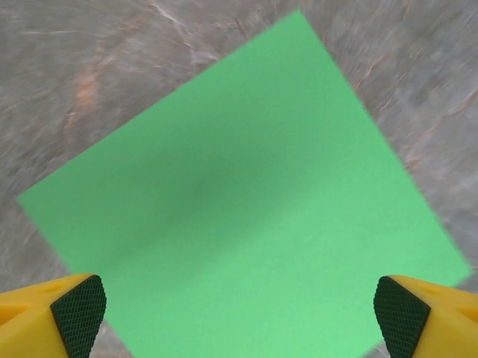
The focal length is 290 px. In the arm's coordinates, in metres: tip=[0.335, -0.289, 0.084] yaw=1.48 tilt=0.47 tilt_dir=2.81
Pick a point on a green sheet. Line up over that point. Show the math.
Green sheet: at (241, 218)
Where the gripper would land: (225, 242)
Gap right in the picture ≈ 0.010 m
Gap up in the picture ≈ 0.014 m
Picture right, in the arm's axes = (cos(yaw), sin(yaw)) = (cos(1.48), sin(1.48)) = (0.091, 0.996)
Picture up, in the arm's axes = (-sin(yaw), cos(yaw)) = (-0.996, 0.091)
Move = gap right × picture right + gap up × picture up = 0.010 × (0.091, 0.996) + 0.014 × (-0.996, 0.091) = (-0.013, 0.011) m
Target = tip + move = (0.335, -0.289) + (-0.013, 0.011) = (0.322, -0.278) m
Distance to move = √((-0.013)² + 0.011²) = 0.017 m
Lined up to begin with (within 0.02 m)? 0.017 < 0.02, so yes
